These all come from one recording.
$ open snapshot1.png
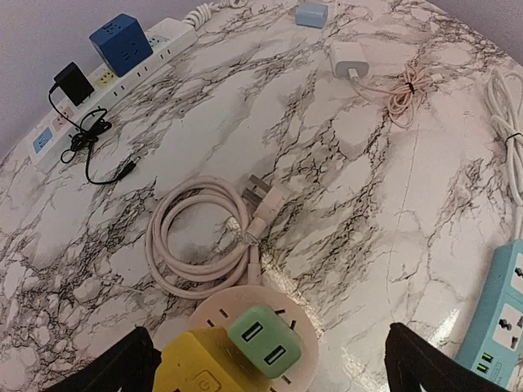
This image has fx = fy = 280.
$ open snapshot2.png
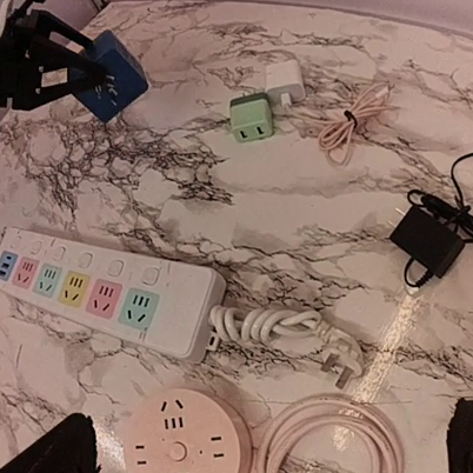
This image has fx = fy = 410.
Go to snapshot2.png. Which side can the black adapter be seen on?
Right
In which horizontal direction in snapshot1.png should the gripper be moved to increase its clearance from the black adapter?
Right
